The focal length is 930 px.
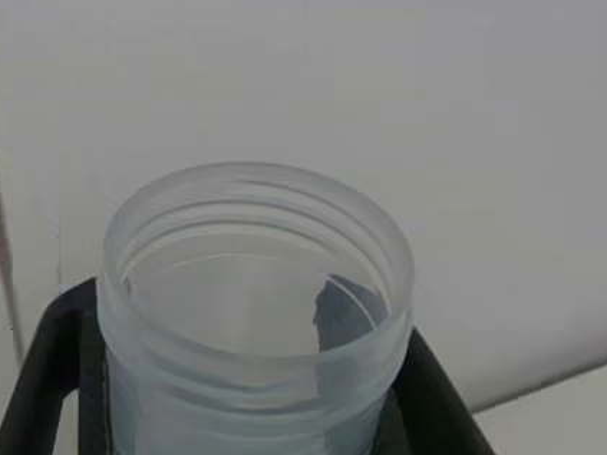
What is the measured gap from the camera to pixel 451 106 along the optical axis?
1.278ft

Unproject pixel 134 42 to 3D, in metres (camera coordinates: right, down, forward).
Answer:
(-0.055, -0.059, 0.300)

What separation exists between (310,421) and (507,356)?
0.416 m

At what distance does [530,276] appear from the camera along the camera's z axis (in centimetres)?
47.0

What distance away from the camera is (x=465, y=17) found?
372mm

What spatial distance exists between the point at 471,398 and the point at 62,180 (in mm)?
279

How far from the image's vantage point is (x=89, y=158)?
310mm

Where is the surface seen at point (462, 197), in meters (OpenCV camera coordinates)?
(0.066, -0.012, 0.418)

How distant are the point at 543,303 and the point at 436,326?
0.066 meters

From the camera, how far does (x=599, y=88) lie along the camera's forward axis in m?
0.430

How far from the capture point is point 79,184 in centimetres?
31.3

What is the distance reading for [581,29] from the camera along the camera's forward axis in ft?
1.336

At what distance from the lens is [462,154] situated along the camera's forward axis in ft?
1.329

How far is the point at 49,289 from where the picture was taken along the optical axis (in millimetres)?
325

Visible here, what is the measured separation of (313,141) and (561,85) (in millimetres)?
120

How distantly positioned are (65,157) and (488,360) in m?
0.268

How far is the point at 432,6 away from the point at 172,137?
109 millimetres

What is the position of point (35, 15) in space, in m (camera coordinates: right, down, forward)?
(-0.081, -0.064, 0.278)
